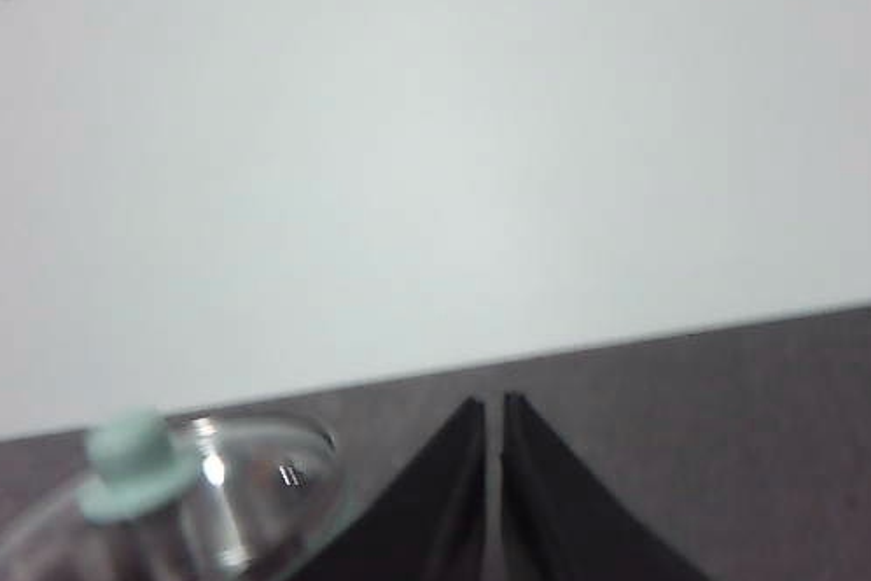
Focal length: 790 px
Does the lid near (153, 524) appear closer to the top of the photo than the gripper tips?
No.
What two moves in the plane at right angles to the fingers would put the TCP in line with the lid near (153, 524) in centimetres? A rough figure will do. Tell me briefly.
Correction is 14 centimeters left and 17 centimeters down.
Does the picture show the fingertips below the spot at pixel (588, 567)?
No.
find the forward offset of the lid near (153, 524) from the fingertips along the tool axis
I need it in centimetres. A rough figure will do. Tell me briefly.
That'd be 17 centimeters.
